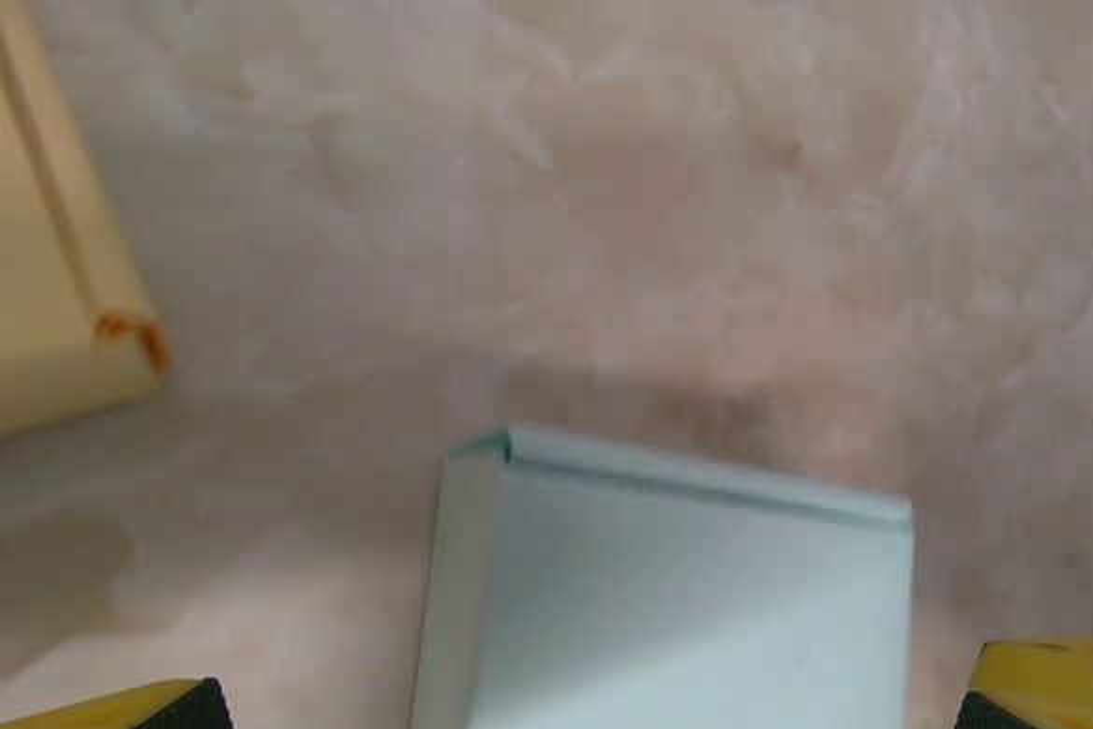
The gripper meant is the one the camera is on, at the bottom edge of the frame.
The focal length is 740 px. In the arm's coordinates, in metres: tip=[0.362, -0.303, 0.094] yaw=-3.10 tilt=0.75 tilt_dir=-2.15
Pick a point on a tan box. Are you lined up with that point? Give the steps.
Tan box: pixel (81, 335)
Spot straight below the gripper: (491, 679)
Offset right in the picture ≈ -0.063 m
Offset up in the picture ≈ 0.052 m
Picture right, in the arm's axes = (cos(yaw), sin(yaw)) = (cos(-3.10), sin(-3.10)) = (-0.999, -0.042)
Picture up, in the arm's axes = (-sin(yaw), cos(yaw)) = (0.042, -0.999)
Move = offset right × picture right + offset up × picture up = -0.063 × (-0.999, -0.042) + 0.052 × (0.042, -0.999) = (0.065, -0.049) m
Goal = tip + move = (0.362, -0.303) + (0.065, -0.049) = (0.427, -0.352) m
Distance to move = √(0.065² + (-0.049)²) = 0.081 m
Lined up (within 0.02 m)? 0.081 ≥ 0.02, so no
